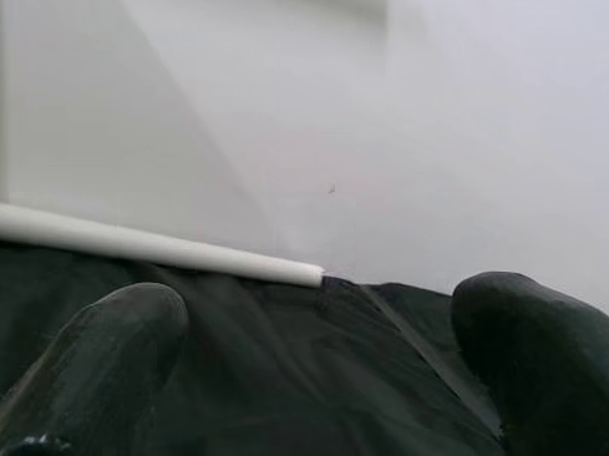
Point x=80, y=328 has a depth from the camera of 0.073 metres.
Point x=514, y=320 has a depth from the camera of 0.083 metres.
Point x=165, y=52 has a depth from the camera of 0.494 metres.
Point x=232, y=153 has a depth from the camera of 0.540 metres.
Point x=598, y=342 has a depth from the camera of 0.070 metres.
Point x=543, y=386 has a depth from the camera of 0.075 metres.
